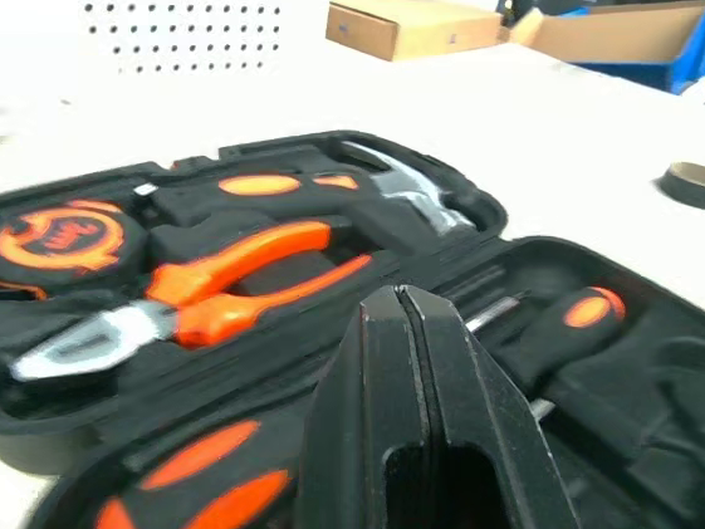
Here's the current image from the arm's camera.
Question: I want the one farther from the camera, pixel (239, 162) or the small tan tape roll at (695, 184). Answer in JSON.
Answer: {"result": "small tan tape roll at (695, 184)"}

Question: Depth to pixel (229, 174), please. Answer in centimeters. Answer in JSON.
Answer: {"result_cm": 25.1}

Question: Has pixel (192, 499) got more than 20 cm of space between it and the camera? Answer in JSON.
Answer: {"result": false}

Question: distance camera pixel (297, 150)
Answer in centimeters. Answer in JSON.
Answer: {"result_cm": 28.5}

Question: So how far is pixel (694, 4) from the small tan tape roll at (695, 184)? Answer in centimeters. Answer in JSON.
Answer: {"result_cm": 68.9}

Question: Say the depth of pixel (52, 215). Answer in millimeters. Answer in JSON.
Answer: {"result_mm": 201}

